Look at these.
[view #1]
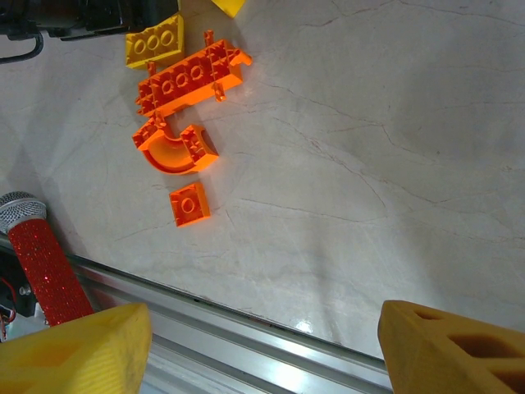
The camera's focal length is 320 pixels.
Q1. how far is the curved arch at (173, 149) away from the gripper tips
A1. About 0.230 metres.

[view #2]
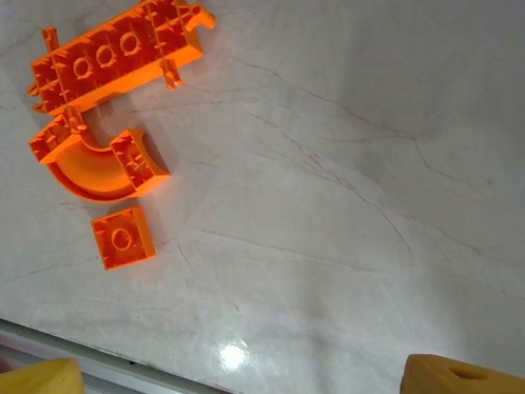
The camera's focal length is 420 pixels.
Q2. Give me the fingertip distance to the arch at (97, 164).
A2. About 0.187 metres.

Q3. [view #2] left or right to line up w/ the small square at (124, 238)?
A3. Left.

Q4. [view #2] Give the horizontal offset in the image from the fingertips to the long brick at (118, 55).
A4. 0.065 metres left.

